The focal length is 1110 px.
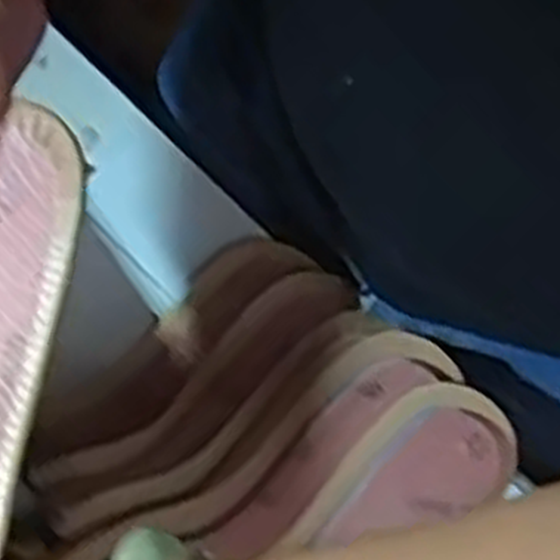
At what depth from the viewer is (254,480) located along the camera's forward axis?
53.3 centimetres

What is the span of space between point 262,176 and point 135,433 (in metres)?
0.152

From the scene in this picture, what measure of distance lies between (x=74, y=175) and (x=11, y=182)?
22 mm

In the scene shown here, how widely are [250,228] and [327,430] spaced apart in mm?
122

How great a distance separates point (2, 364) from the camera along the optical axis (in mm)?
370

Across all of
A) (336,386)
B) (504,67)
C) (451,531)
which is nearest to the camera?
(451,531)

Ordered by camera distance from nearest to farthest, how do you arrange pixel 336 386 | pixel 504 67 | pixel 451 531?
pixel 451 531
pixel 504 67
pixel 336 386

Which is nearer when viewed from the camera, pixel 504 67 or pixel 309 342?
pixel 504 67

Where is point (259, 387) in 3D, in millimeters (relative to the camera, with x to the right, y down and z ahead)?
(-10, 54, 551)

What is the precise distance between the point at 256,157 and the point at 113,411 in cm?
15.3

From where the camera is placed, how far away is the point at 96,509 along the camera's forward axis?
514mm

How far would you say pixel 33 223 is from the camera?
1.219 ft

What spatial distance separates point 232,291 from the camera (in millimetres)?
575

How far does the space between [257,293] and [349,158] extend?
0.506ft

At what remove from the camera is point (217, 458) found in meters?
0.536

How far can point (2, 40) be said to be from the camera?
372mm

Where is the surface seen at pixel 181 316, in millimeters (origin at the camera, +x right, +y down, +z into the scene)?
(-51, 19, 573)

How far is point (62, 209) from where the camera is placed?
14.58 inches

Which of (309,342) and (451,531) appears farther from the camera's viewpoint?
(309,342)

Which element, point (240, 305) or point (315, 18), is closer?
point (315, 18)

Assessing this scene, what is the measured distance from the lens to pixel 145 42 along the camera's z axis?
108.4 cm

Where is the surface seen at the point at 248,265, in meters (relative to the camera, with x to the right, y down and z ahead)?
(-0.016, -0.007, 0.581)

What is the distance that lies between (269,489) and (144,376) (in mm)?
87
